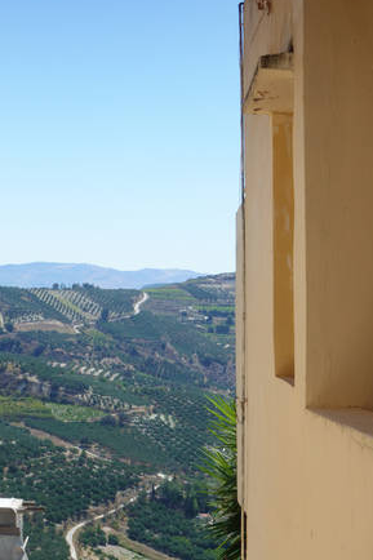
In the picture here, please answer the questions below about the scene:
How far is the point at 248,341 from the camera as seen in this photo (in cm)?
923

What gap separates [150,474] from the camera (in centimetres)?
7411

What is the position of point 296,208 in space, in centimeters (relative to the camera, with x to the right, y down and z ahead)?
(57, -37, 605)

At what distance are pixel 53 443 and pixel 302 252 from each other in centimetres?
6845

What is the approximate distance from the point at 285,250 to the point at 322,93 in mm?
1818

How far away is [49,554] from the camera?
54.6 m

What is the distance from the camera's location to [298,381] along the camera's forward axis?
6.04m

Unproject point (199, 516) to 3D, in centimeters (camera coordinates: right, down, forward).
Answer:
(79, 1434, 6906)

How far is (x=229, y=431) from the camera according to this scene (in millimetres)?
14226

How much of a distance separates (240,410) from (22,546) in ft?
59.3

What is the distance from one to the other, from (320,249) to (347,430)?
1305mm

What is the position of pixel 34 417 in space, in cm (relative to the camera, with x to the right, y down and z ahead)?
(-1029, 930, 7692)

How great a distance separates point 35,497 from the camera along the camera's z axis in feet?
200

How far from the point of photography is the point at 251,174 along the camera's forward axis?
9084 millimetres

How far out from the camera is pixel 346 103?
5.82 m

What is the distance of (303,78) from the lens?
587 cm
